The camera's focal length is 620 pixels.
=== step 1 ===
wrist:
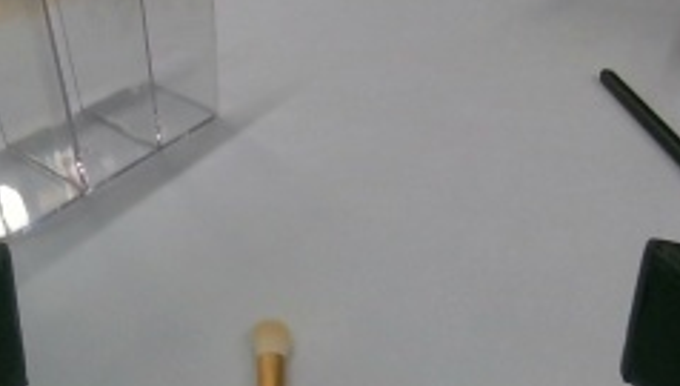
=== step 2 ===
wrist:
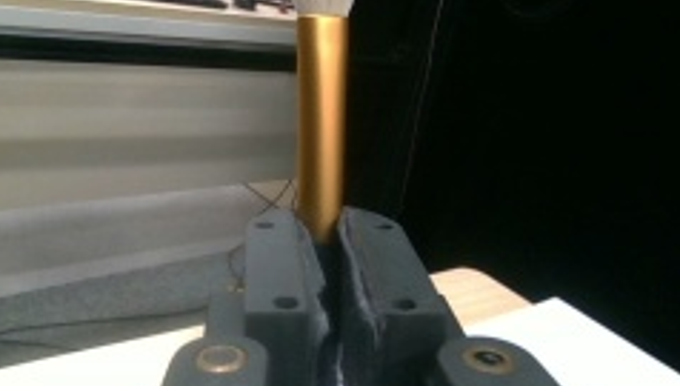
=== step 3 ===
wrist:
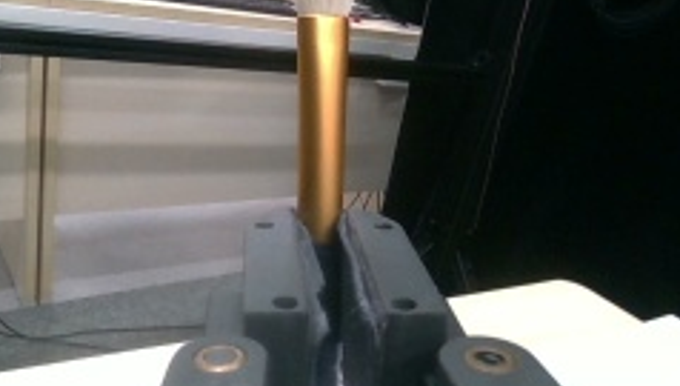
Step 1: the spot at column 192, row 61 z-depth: 10.5 inches
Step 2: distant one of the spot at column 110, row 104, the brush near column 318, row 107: the spot at column 110, row 104
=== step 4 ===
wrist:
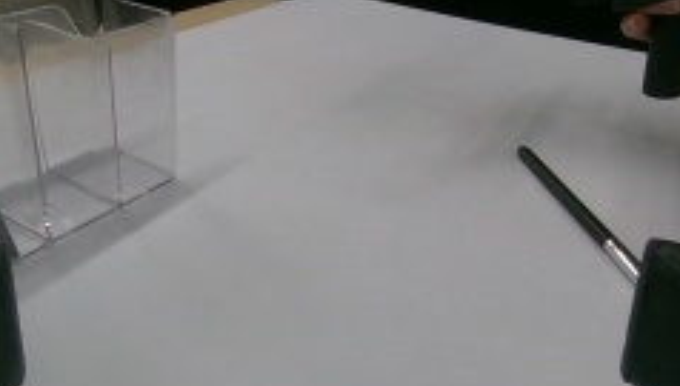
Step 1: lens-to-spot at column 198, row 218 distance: 9.4 inches
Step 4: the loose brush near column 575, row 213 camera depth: 13.0 inches
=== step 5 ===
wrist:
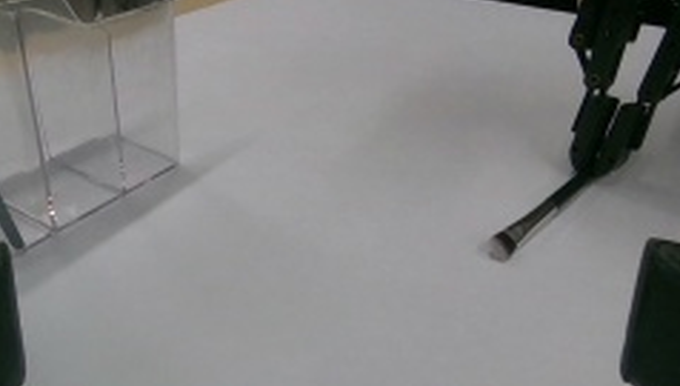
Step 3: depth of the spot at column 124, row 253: 68.7 inches
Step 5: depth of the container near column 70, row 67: 9.3 inches
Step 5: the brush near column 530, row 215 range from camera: 11.7 inches
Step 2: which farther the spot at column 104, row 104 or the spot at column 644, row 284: the spot at column 104, row 104
